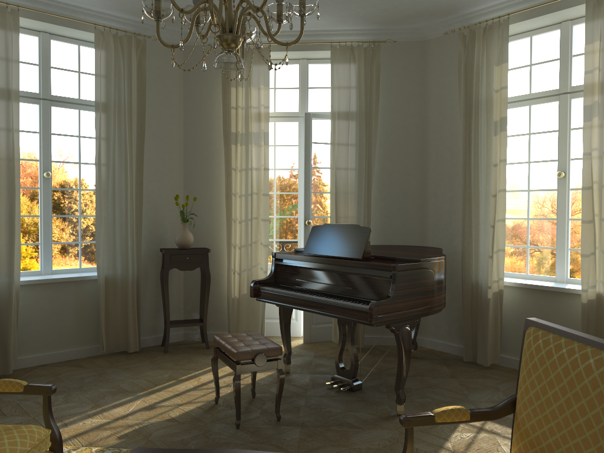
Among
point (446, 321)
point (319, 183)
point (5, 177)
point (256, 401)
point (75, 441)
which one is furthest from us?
point (319, 183)

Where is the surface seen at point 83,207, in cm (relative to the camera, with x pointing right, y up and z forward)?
(-241, 21, 577)

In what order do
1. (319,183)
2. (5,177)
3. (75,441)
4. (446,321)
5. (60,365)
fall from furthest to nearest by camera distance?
(319,183)
(446,321)
(60,365)
(5,177)
(75,441)

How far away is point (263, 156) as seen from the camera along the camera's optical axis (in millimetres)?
6019

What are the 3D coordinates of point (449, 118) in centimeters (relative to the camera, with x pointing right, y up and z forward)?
(161, 118, 571)

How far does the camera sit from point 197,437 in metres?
3.55

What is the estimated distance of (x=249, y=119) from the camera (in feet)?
19.6

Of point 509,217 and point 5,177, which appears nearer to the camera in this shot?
point 5,177

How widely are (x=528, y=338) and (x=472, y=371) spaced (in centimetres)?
314

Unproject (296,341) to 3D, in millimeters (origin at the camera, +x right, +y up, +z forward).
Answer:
(-60, -1367, 6235)

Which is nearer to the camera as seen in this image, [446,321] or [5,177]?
[5,177]

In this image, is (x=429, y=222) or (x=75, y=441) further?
(x=429, y=222)

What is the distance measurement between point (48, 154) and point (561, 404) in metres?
5.28

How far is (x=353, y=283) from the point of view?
415cm

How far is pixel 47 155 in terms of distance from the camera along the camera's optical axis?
549cm

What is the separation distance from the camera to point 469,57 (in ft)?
17.5

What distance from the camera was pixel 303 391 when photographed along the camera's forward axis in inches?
176

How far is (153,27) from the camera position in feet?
19.1

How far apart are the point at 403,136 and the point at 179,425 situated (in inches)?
154

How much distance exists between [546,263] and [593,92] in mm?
1706

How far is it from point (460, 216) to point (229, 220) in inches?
102

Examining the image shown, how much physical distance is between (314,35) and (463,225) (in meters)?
2.72

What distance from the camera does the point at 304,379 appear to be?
480 centimetres
